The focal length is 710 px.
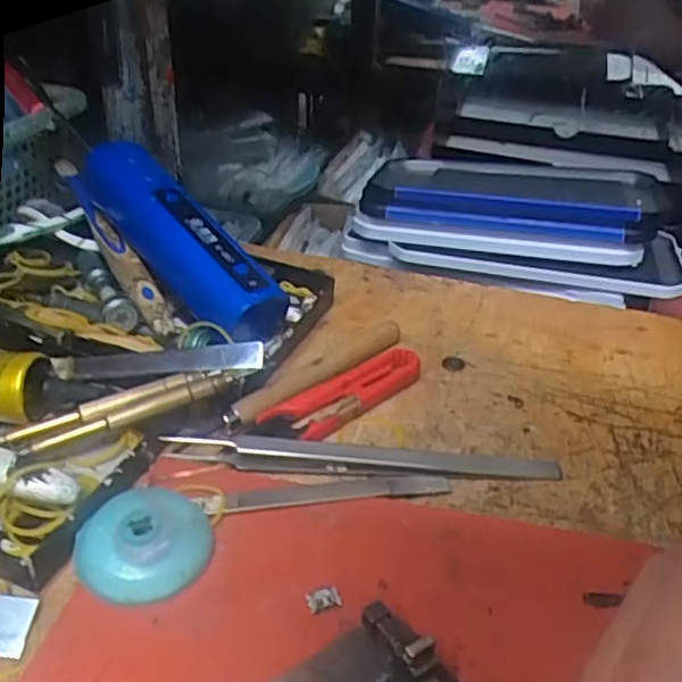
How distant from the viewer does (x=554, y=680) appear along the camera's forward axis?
21.1 centimetres

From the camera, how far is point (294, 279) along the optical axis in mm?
379

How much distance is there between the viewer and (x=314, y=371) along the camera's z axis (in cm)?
31.8

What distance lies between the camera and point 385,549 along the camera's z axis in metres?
0.247

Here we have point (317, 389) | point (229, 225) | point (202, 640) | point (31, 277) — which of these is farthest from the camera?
point (229, 225)

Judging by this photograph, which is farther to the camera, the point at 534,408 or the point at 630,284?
the point at 630,284

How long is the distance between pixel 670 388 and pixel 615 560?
118 millimetres

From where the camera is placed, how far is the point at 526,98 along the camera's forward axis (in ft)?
1.957

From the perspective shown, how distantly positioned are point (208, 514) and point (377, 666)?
0.267 feet

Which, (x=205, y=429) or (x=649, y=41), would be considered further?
(x=649, y=41)

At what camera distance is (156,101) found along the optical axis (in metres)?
0.370

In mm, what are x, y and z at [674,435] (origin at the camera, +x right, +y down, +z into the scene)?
(145, 41, 307)

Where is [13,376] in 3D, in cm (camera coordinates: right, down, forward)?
(-12.8, 1.4, 27.6)

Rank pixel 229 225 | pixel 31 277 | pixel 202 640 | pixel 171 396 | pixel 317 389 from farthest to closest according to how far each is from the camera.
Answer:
pixel 229 225
pixel 31 277
pixel 317 389
pixel 171 396
pixel 202 640

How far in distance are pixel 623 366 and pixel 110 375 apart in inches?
9.45

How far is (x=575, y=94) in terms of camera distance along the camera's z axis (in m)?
0.591

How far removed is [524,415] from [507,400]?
11 millimetres

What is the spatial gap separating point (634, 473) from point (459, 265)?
0.169 metres

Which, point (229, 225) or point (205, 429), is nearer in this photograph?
point (205, 429)

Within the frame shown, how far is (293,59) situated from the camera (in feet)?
2.495

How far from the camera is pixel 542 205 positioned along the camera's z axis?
39.5cm

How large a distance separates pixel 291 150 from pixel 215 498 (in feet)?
1.780

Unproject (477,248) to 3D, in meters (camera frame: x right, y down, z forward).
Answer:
(0.081, -0.055, 0.417)
